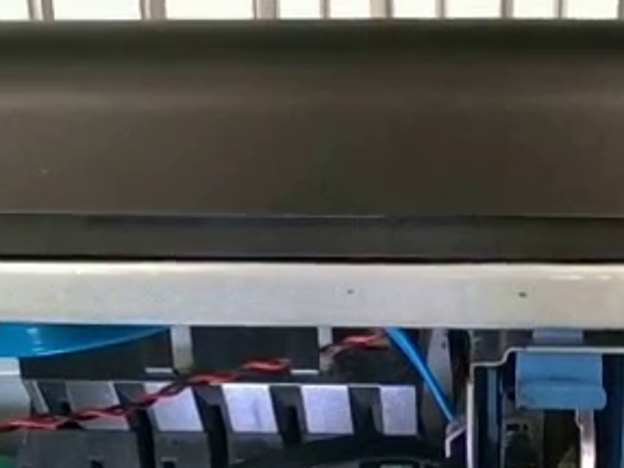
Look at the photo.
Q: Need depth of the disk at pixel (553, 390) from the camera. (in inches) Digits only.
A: 5.8
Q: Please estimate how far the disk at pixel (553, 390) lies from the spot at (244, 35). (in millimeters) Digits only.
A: 80
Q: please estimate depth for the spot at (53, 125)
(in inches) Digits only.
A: 5.8
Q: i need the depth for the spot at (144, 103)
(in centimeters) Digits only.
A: 14.4
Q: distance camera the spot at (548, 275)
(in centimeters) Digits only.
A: 13.5
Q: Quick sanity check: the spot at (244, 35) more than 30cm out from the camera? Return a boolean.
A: false
